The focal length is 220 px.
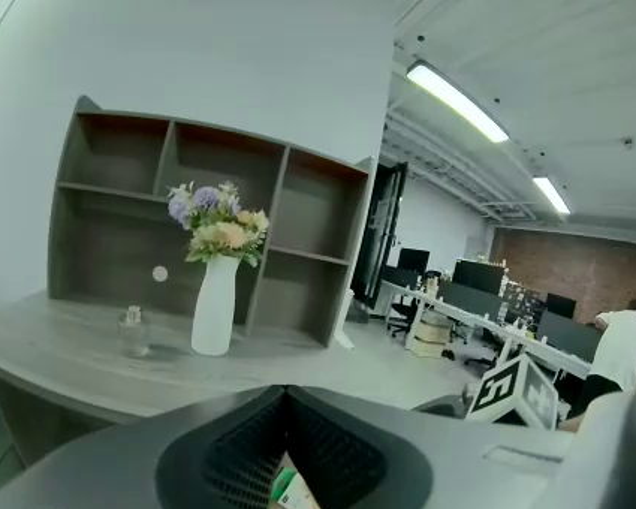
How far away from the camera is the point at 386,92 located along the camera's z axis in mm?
793

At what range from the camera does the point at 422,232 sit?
3.98 metres

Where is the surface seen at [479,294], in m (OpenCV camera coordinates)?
(1.685, 0.377, 2.111)

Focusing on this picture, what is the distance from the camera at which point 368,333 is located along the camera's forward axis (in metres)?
3.17

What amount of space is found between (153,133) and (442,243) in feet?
15.15

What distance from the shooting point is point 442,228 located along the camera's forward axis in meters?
4.12

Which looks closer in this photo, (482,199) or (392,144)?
(392,144)

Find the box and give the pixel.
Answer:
[295, 494]

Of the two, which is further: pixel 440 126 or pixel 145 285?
pixel 440 126

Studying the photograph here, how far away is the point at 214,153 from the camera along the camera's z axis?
0.61m

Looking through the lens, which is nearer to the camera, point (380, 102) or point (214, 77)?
point (214, 77)

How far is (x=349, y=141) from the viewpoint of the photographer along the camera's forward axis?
755 millimetres

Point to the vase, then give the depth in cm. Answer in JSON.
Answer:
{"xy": [213, 307], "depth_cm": 44.2}

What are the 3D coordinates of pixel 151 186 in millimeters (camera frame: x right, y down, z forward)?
(-483, -214, 551)

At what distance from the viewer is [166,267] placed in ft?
1.93

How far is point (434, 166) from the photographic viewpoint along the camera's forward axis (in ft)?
11.87

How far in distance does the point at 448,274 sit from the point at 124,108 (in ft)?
11.12

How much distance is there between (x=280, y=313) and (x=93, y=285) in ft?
2.07

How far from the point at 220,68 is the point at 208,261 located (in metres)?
0.65
